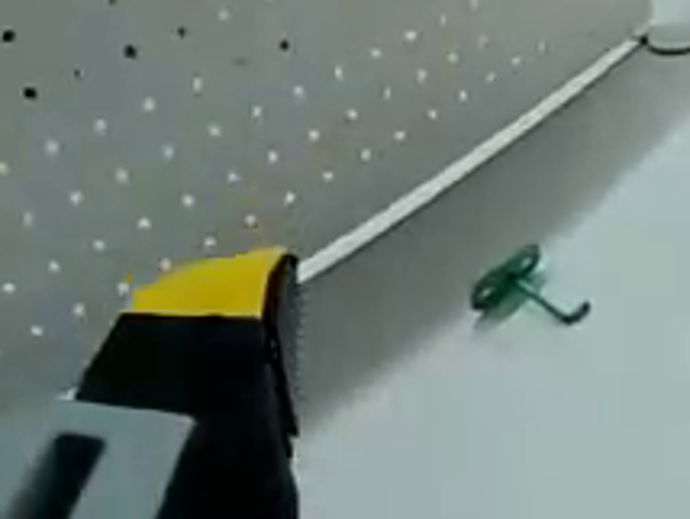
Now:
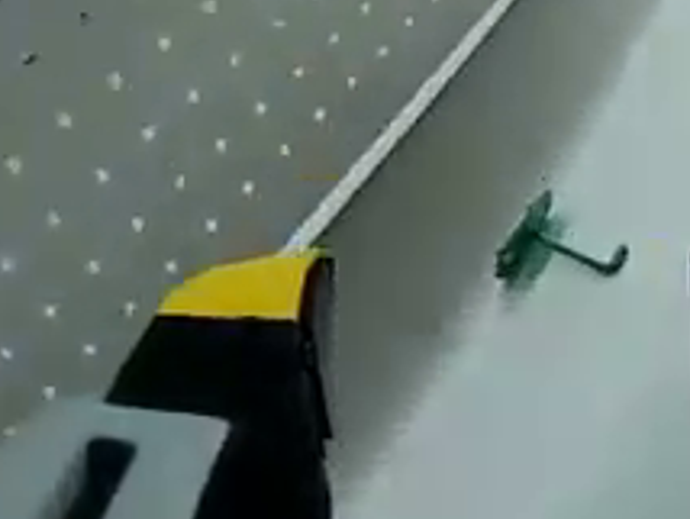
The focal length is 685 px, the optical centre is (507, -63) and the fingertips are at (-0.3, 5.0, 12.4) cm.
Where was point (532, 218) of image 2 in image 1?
[516, 263]
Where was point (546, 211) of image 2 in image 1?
[533, 262]
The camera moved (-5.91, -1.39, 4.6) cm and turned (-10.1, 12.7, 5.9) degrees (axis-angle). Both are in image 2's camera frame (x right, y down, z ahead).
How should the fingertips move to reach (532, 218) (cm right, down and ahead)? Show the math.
In image 1: (516, 263)
Lens distortion: large, but it mostly cancels out here
Corrected for the turn = (516, 263) rotated by (10.1, -12.7, -5.9) degrees = (393, 134)
Shift in x = 393 - 532 = -139 px
Pixels from centre = 393 - 507 = -114 px
Depth = (focal length * move right - pixels from centre * move ahead) / shift = (685 * (-5.91) - (-114) * 4.6) / (-139) = (-4048.35 - (-524.4)) / (-139) = -3523.95 / (-139) = 25.4 cm
Right of the camera ≈ 1.0 cm
Down from the camera ≈ 11.1 cm
Offset = (right, down, depth) - fingertips = (1.0, 11.1, 25.4) - (-0.3, 5.0, 12.4) = (1.3, 6.1, 13.0) cm
Between the fingers? no
